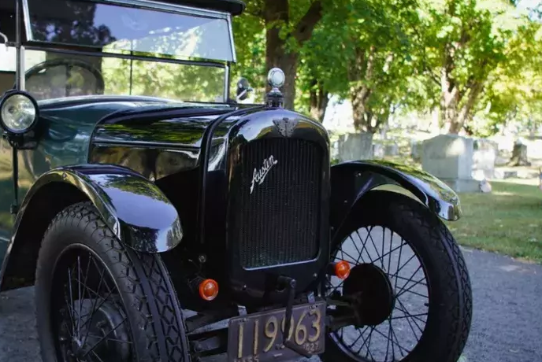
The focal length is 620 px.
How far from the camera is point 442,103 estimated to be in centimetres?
2661

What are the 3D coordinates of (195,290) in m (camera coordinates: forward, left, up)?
(2.65, 0.32, -0.47)

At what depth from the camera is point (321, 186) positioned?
9.50ft

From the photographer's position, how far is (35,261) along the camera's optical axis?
120 inches

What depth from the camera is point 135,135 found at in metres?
2.83

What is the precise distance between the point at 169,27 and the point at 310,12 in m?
8.90

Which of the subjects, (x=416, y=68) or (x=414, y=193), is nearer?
(x=414, y=193)

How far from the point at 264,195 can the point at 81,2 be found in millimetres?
1620

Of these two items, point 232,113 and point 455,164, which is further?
point 455,164

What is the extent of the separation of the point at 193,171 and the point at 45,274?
766mm

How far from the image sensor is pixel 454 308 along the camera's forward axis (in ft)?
9.55

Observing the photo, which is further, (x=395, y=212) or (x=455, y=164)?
(x=455, y=164)

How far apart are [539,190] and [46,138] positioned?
17.3m

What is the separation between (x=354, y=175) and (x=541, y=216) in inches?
355

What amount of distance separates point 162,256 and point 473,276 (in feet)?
14.6

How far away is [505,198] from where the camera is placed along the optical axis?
49.3 ft

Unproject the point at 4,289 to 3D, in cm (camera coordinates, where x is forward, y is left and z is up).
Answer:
(307, 138, -56)

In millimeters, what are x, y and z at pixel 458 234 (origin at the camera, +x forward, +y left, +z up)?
(8962, -2562, -758)

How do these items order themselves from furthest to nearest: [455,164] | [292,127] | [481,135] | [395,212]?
[481,135] > [455,164] > [395,212] > [292,127]

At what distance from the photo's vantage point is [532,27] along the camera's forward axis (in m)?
24.0

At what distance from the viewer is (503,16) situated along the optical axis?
22166 mm

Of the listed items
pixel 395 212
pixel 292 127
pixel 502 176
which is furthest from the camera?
pixel 502 176

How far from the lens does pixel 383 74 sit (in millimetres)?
26092
